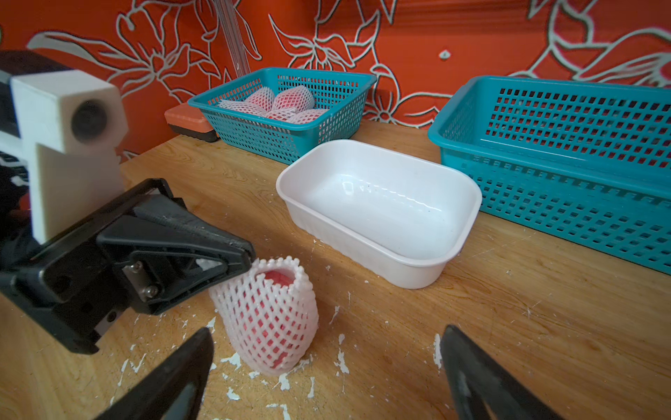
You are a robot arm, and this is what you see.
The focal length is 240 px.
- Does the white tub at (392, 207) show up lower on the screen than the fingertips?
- No.
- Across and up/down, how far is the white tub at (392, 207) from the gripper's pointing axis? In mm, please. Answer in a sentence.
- The alignment correction needed for the white tub at (392, 207) in the gripper's own frame is 98 mm to the right and 81 mm down.
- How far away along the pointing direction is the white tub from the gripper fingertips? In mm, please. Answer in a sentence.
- Moving straight along its axis, the tool tip reaches the level of the white tub after 266 mm.
